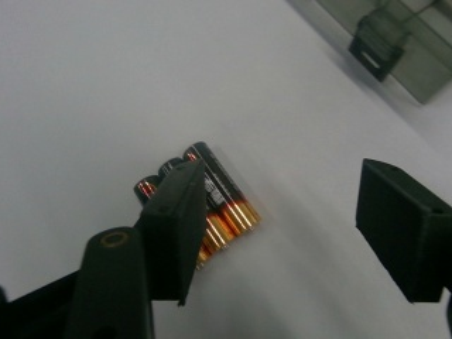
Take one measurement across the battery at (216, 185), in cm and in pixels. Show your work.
Actual size ≈ 4.9 cm
Opposite edges: (189, 148), (249, 229)
Apparent size = √((249 − 189)² + (229 − 148)²) = 101 px
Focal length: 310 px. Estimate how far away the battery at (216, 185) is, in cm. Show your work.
Distance = focal length × actual size ÷ apparent size = 310 × 4.9 ÷ 101 = 15.0 cm
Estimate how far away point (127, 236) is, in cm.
6.7
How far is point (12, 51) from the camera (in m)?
0.188
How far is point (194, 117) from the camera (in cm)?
17.1
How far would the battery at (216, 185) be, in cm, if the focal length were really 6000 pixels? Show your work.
Distance = focal length × actual size ÷ apparent size = 6000 × 4.9 ÷ 101 = 291.1 cm
